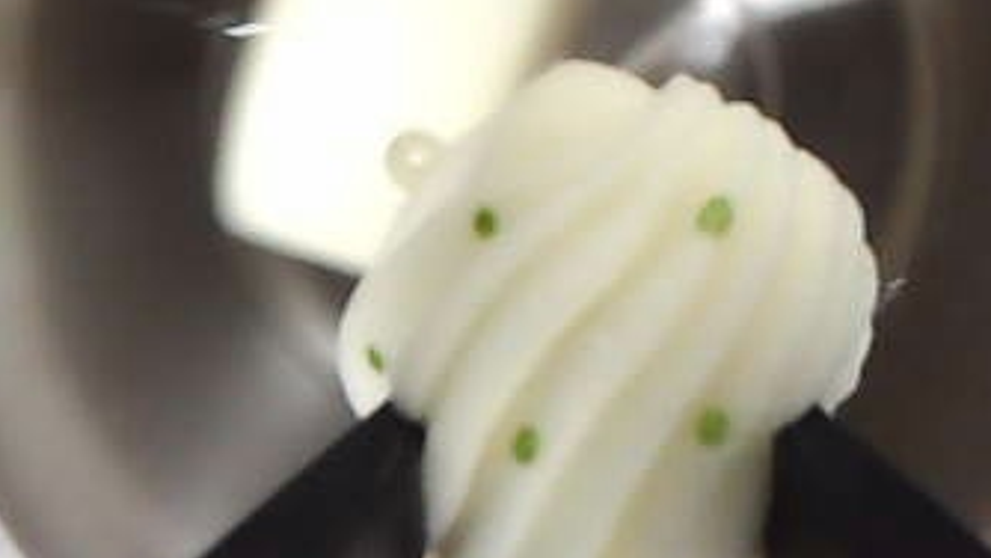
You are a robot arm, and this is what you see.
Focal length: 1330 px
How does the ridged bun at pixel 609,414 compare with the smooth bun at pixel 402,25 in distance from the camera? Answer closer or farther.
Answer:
closer
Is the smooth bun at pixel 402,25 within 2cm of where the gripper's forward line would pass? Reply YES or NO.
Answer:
NO.
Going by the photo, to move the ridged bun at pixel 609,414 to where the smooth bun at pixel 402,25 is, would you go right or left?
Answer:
left
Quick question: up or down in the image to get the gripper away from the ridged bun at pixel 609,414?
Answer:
down
